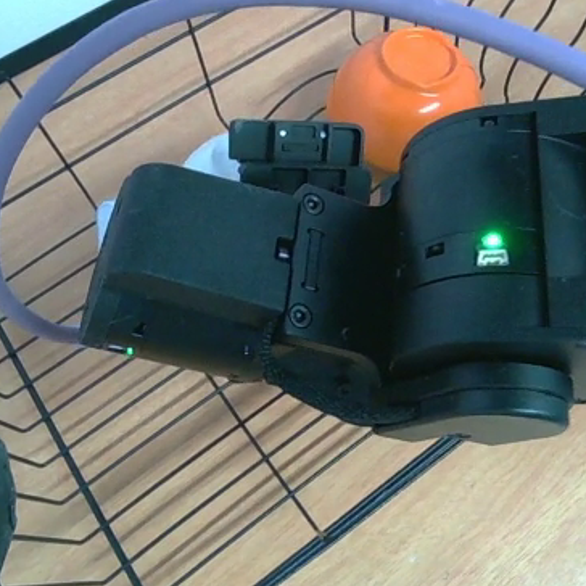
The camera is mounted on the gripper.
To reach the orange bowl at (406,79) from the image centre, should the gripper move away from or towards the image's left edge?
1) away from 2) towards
1) away from
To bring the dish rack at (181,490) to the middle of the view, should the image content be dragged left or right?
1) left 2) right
2) right
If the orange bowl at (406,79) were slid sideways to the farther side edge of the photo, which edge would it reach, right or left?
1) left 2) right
1) left
